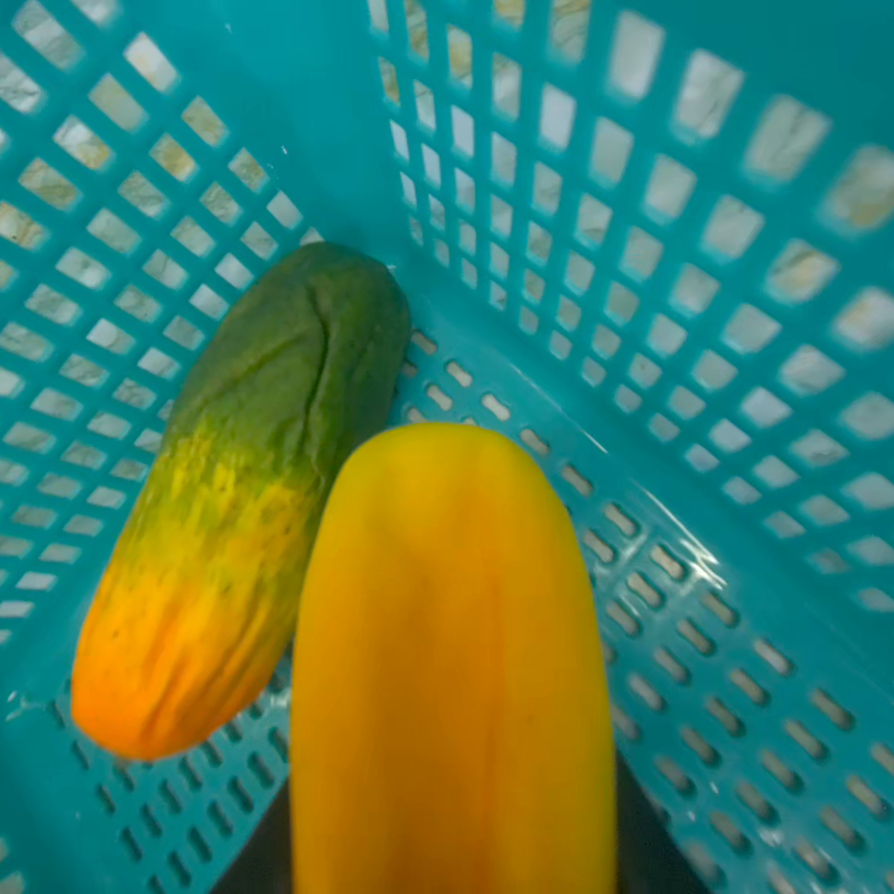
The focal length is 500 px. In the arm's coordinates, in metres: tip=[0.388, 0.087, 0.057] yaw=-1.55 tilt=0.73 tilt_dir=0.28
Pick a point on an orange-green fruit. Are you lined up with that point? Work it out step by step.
Orange-green fruit: pixel (236, 503)
Spot straight below the gripper: (443, 717)
Offset right in the picture: about -0.042 m
Offset up in the picture: about 0.038 m
Picture right, in the arm's axes = (cos(yaw), sin(yaw)) = (cos(-1.55), sin(-1.55)) = (0.021, -1.000)
Picture up, in the arm's axes = (-sin(yaw), cos(yaw)) = (1.000, 0.021)
Move = offset right * picture right + offset up * picture up = -0.042 * (0.021, -1.000) + 0.038 * (1.000, 0.021) = (0.037, 0.043) m
New position = tip + move = (0.388, 0.087) + (0.037, 0.043) = (0.425, 0.130) m
Distance to move = sqrt(0.037^2 + 0.043^2) = 0.057 m
Lined up (within 0.02 m)? 0.057 >= 0.02, so no
